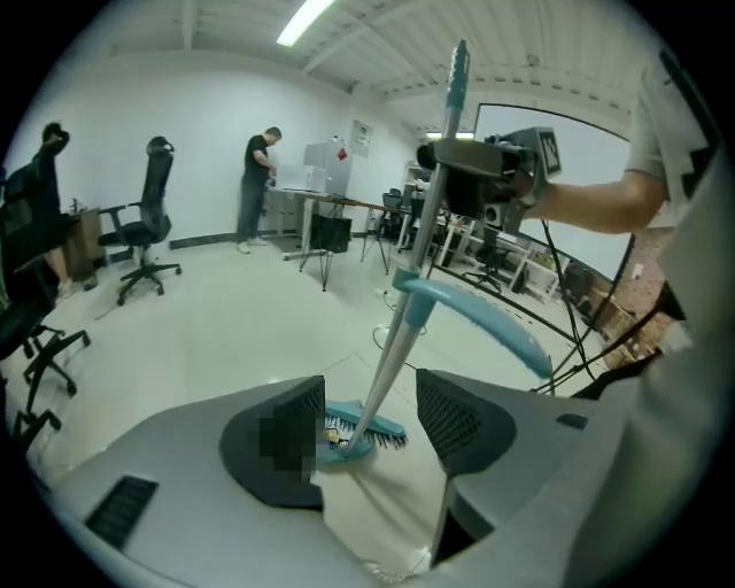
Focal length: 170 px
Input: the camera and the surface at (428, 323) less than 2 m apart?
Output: yep
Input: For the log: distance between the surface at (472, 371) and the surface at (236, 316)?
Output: 1.513 m
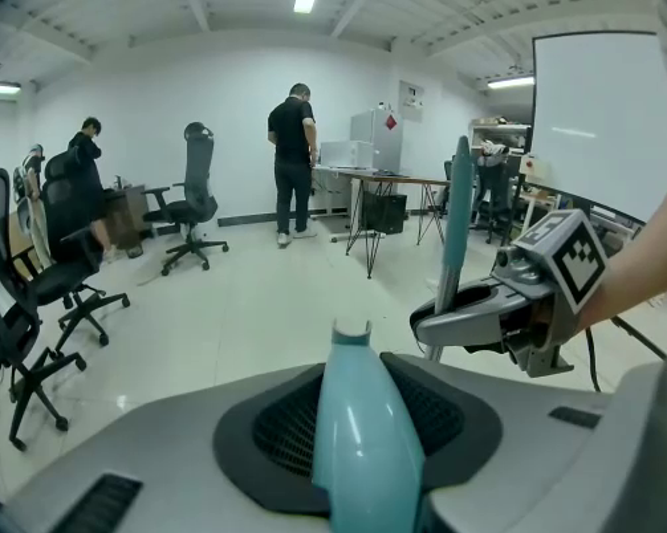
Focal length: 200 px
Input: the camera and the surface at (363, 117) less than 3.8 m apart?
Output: yep
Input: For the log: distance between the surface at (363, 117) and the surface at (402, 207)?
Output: 1.261 m
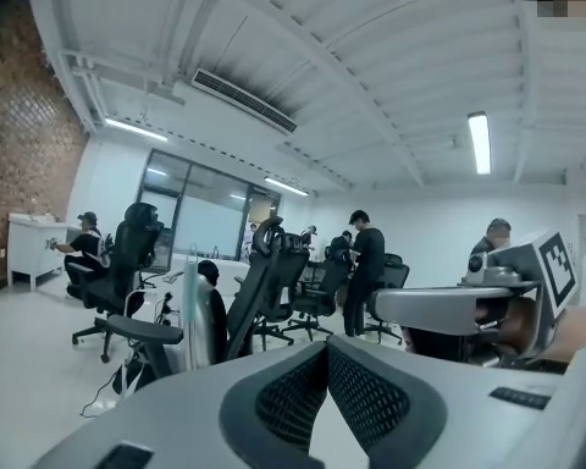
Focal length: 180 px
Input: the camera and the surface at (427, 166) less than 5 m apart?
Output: yep
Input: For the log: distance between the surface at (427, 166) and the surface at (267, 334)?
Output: 3.494 m
